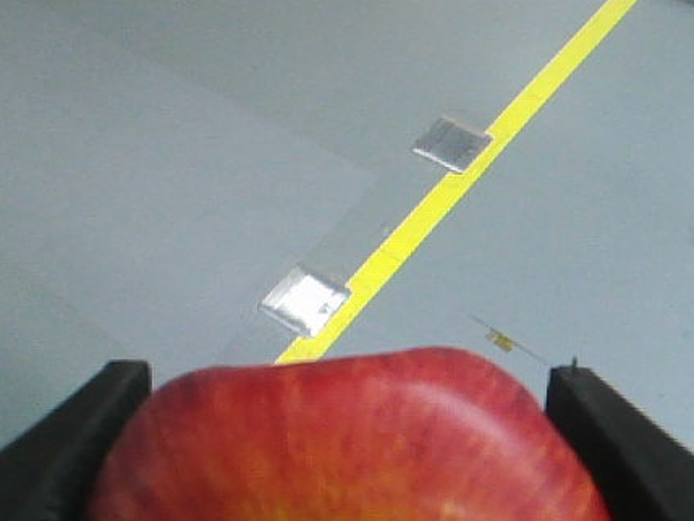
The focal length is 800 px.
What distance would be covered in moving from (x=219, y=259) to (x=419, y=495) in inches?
53.89

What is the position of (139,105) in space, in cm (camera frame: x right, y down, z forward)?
(-44.5, -33.4, 171.2)

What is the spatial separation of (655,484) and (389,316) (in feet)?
4.08

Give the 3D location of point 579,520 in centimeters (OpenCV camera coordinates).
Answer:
(2.7, 3.0, 9.6)

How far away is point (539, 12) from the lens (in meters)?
1.78

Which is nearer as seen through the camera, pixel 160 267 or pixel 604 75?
pixel 160 267

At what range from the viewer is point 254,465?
93mm

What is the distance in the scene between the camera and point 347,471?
0.09m

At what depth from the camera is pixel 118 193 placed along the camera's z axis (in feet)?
5.12

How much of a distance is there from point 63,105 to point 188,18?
371mm

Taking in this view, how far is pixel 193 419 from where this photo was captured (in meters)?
0.10

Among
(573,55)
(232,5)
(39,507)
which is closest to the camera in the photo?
(39,507)

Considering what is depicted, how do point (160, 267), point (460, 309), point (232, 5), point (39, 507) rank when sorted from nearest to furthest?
point (39, 507) → point (460, 309) → point (160, 267) → point (232, 5)

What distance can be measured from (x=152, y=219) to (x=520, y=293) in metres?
0.69

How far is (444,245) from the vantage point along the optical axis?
1.41m

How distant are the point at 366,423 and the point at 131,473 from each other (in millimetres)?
28

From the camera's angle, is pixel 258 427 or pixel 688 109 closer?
pixel 258 427

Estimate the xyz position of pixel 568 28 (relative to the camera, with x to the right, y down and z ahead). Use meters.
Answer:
(0.486, -0.511, 1.733)

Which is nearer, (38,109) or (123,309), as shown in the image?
(123,309)

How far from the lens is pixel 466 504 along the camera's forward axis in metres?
0.09

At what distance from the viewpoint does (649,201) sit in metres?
1.42

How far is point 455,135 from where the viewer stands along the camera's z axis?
1571 mm

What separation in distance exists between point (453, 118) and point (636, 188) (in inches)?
14.94
